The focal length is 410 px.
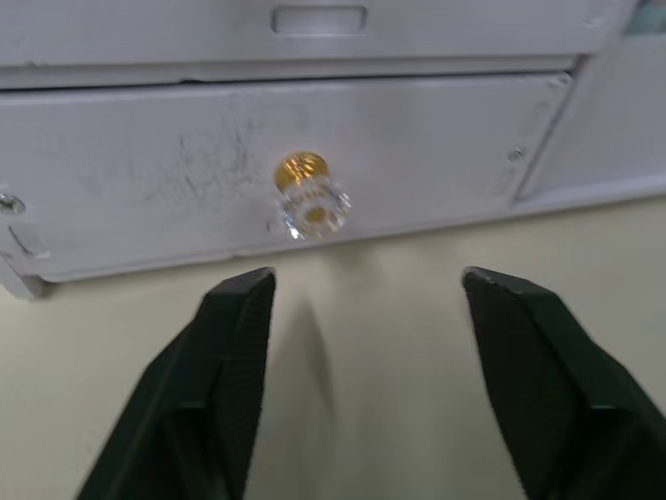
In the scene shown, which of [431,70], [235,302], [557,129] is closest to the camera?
[235,302]

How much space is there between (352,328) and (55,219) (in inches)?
3.24

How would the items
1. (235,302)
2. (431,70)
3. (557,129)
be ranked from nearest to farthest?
(235,302) < (431,70) < (557,129)

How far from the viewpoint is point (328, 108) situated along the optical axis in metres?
0.096

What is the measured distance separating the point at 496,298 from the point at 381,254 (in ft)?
0.209

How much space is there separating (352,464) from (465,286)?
4.8cm

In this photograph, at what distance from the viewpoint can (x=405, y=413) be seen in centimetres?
10.1

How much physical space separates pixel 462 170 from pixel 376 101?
0.040 metres

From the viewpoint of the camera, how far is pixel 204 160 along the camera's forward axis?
9.8 cm

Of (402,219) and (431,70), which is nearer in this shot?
(431,70)

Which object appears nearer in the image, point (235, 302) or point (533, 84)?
point (235, 302)

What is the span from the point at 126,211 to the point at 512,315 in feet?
0.301

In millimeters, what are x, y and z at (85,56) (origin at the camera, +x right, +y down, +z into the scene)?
(-45, -34, 74)

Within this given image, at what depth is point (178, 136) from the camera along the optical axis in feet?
0.301

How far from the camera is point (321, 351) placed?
114 mm

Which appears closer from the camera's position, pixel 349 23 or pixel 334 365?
pixel 349 23

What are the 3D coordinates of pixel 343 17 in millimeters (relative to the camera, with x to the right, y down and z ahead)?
(3, -46, 82)

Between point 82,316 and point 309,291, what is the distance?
0.066m

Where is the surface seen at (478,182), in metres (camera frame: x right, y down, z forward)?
(0.047, -0.020, 0.130)

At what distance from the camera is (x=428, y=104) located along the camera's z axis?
0.103m

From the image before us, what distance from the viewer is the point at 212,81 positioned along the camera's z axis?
86mm

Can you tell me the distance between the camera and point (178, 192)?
102mm

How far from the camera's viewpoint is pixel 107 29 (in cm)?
7.3
